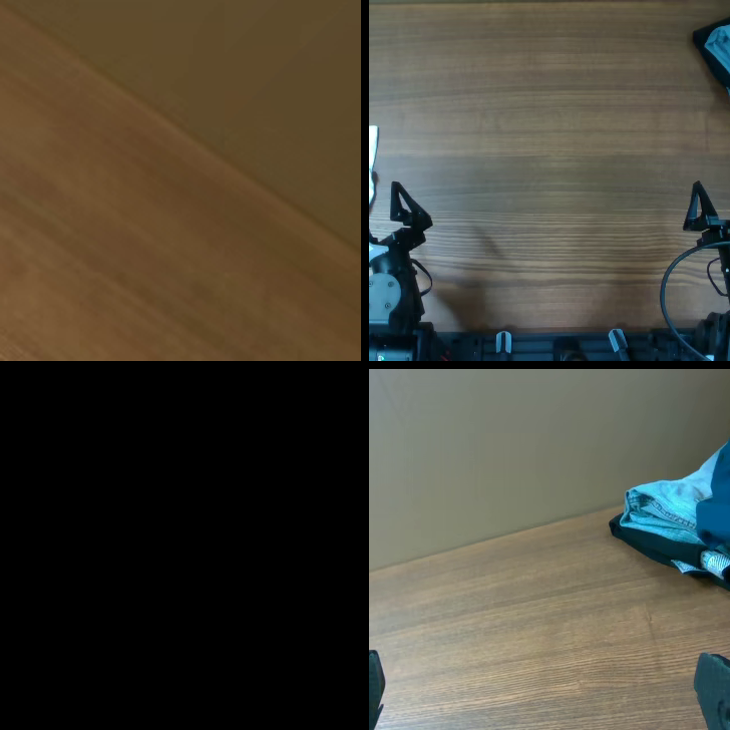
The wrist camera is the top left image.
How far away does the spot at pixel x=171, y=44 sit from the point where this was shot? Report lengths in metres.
Approx. 0.623 metres
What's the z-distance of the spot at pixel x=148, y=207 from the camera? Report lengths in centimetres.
Approx. 51.1 centimetres
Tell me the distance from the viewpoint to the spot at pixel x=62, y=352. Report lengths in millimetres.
Approx. 361 millimetres
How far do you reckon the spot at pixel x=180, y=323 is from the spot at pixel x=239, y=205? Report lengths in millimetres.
Approx. 179 millimetres
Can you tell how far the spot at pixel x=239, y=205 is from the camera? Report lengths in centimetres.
Approx. 59.4 centimetres
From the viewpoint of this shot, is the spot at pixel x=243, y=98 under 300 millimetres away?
Nope
